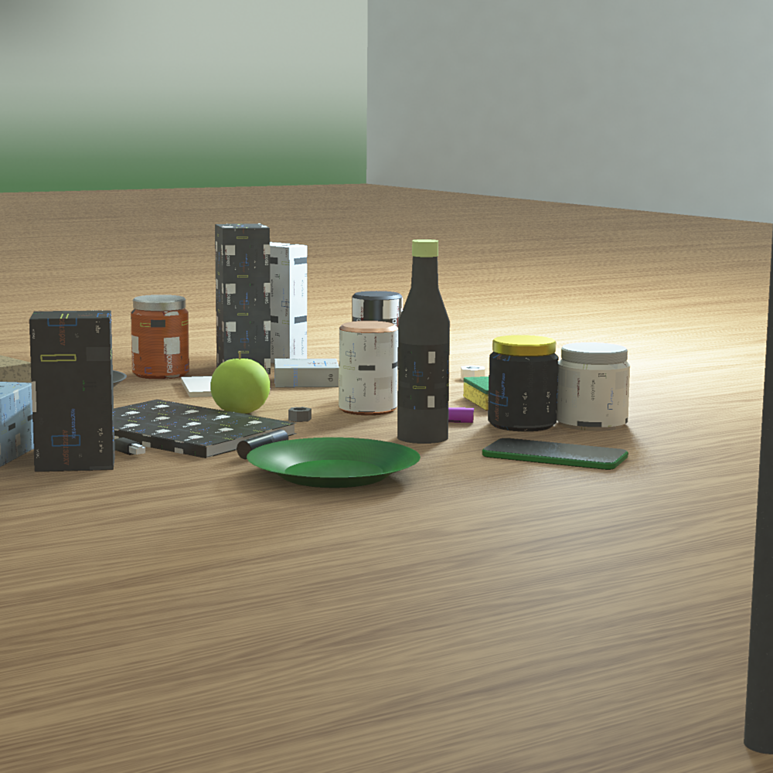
How much distance lies between point <20, 375> and the jar at <522, 383>, point to point? (in cm) Just the number. -> 62
How do the bottle at <423, 353> and the box at <243, 293> compare, which is closer to the camera? -> bottle
Estimate depth: the jar at <522, 383>. (in cm) Just the number. -> 179
how much further is point <451, 395> than point <365, 444> from the cam
(in cm) Just the number. -> 37
Judging from the image, how far is the bottle at <423, 353> from the nut at <300, 414>? (in cm) Just the number. -> 21
Point <20, 375> vs point <263, 569>: is the first one farther from the camera? True or false? -> True
What's the length of the vector from point <544, 434> to the box at <243, 293>? (in cm) Just the number. -> 55
